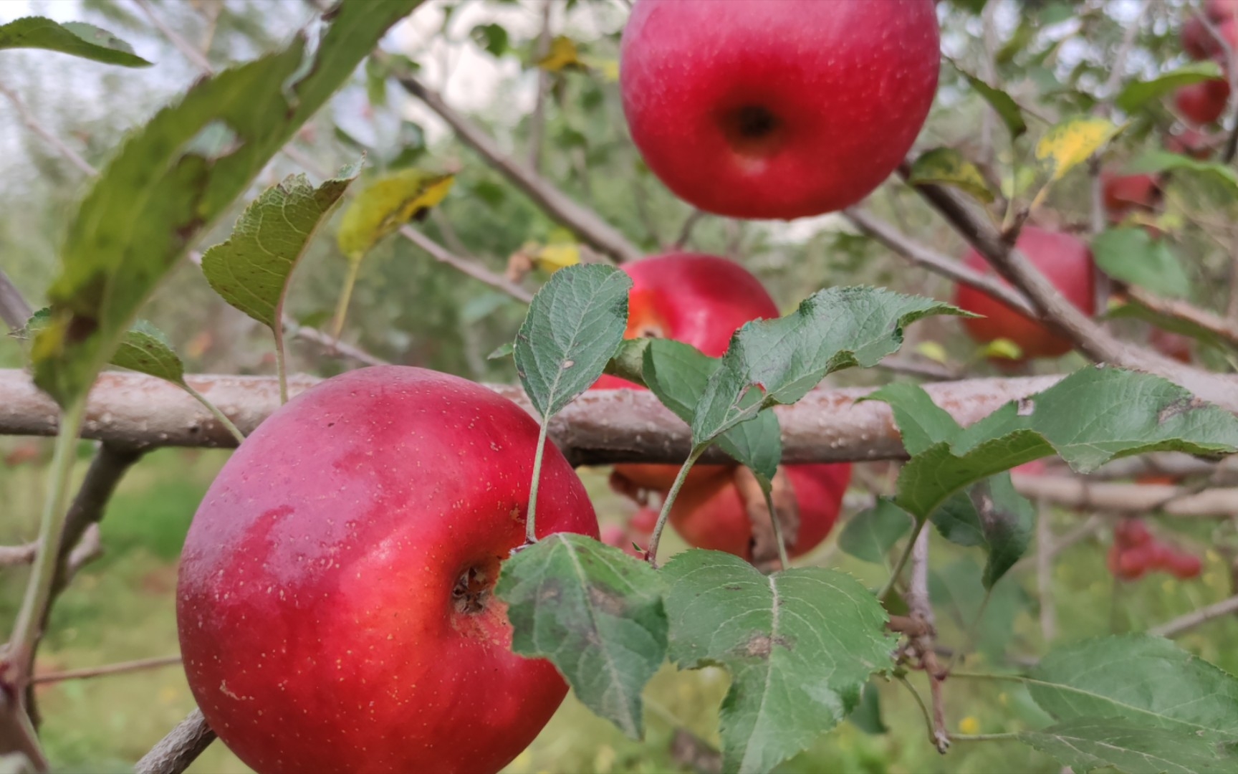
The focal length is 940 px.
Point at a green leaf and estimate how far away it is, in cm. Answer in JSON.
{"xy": [806, 352], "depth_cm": 17.8}
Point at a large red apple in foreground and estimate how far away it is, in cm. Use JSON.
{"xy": [370, 578], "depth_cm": 16.5}
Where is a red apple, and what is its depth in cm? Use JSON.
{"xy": [687, 319], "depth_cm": 32.5}
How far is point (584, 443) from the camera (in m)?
0.257
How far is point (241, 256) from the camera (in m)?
0.190
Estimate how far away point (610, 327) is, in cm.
18.4
